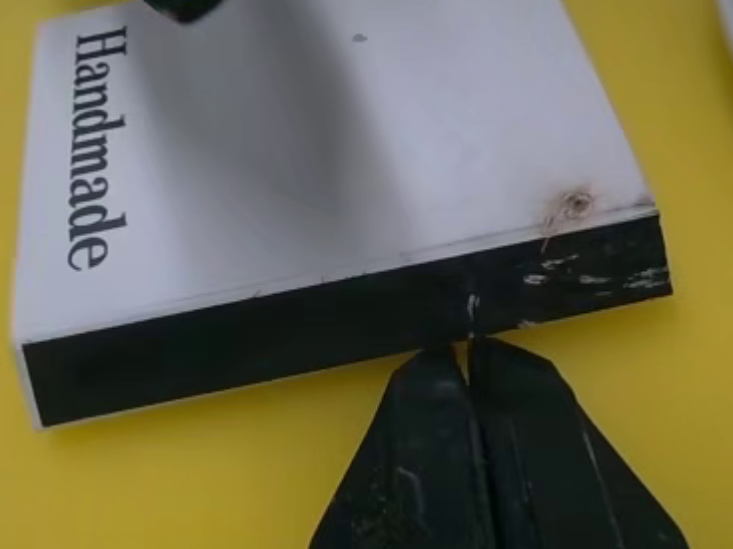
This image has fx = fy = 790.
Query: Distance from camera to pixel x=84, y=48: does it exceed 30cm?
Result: no
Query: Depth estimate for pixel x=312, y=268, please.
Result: 9.8cm.
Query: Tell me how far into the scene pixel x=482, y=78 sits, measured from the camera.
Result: That's 11.2cm.
